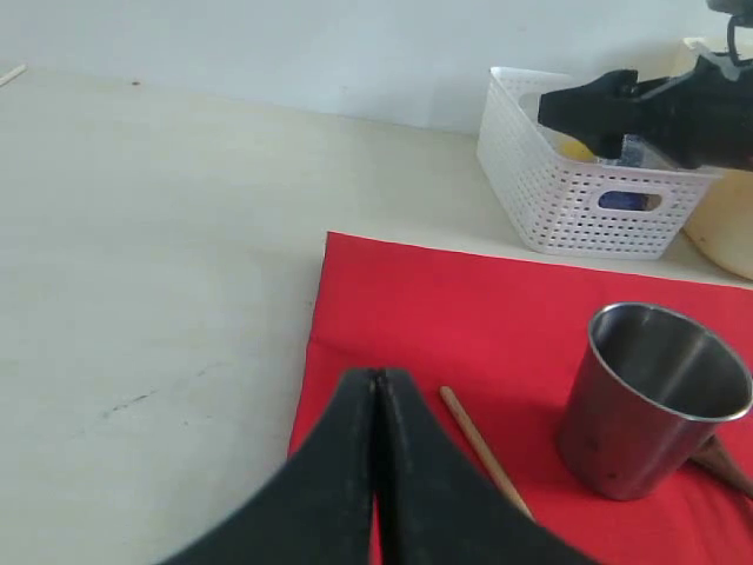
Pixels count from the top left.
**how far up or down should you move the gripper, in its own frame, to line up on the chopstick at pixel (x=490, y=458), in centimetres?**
Down 13.6 cm

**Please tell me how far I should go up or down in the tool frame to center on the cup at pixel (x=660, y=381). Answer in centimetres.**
Down 10.5 cm

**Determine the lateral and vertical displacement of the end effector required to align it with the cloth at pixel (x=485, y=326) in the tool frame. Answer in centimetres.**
Right 7.3 cm, down 10.9 cm

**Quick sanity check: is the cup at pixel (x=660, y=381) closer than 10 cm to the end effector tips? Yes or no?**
No

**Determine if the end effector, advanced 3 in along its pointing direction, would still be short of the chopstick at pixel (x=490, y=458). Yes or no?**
Yes

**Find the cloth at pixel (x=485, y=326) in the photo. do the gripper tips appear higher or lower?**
Lower

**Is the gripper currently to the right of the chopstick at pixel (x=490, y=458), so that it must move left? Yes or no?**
No

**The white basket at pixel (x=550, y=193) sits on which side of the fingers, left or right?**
Right

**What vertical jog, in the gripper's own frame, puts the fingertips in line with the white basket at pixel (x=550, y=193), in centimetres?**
Down 4.3 cm

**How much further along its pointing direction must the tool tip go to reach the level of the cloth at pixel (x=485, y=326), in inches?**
9.7 in

